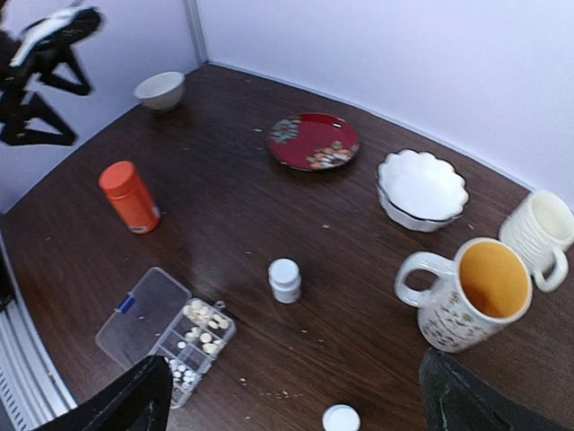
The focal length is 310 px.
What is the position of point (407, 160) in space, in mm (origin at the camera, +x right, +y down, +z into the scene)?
(181, -82, 446)

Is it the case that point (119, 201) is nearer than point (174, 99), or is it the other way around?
point (119, 201)

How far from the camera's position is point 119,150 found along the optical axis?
22.23 inches

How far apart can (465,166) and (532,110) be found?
0.165 metres

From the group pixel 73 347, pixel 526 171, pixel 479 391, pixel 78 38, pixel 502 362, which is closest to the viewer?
pixel 479 391

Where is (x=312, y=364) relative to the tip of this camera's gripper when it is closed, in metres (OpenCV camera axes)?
(0.022, 0.113, 0.218)

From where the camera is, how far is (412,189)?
441 millimetres

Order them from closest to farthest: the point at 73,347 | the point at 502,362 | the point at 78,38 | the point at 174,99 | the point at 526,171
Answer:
the point at 78,38
the point at 502,362
the point at 73,347
the point at 526,171
the point at 174,99

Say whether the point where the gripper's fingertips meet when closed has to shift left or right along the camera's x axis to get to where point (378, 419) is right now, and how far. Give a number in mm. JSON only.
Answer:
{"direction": "right", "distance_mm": 92}

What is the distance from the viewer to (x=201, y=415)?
0.900 ft

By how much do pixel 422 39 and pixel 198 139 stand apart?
0.456 metres

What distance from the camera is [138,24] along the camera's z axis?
611mm

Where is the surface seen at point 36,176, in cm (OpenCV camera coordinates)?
(-61.1, -8.8, 54.7)

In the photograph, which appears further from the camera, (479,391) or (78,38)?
(78,38)

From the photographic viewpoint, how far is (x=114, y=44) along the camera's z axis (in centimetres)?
58.9

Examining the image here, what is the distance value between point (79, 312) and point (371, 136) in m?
0.569

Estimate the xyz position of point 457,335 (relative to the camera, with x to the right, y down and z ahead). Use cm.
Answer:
(16.5, 12.1, 25.4)

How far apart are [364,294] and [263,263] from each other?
13.5cm

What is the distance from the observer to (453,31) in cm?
39.4

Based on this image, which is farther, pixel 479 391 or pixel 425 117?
pixel 425 117

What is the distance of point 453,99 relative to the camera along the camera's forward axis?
0.476m

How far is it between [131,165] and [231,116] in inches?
11.35

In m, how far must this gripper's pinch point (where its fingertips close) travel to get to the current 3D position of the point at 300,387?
0.243

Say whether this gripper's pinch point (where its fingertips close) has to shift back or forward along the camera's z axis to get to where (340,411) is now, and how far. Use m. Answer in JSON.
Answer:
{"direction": "forward", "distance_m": 0.136}

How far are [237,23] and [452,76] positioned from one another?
533 mm

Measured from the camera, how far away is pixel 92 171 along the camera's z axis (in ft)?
1.745

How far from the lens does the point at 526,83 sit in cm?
36.3
